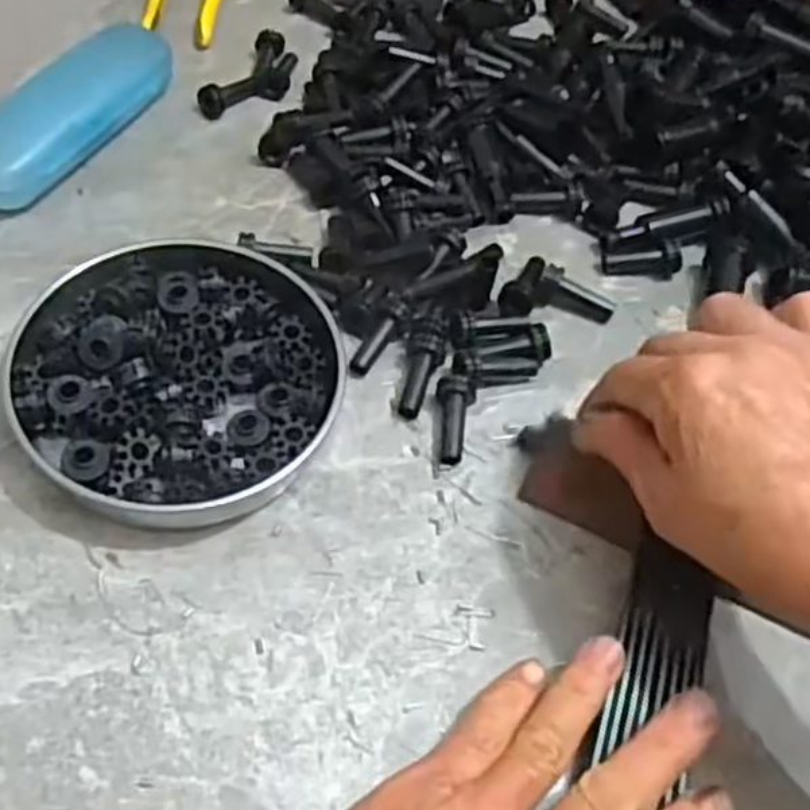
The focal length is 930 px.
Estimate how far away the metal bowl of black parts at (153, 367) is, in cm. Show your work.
Opposite edges: (2, 384), (346, 384)
Real span ~ 14.8 cm
Span in pixels = 346 - 2 = 344 px
Depth = focal length * real span / span in pixels = 930 * 14.8 / 344 = 40.0 cm
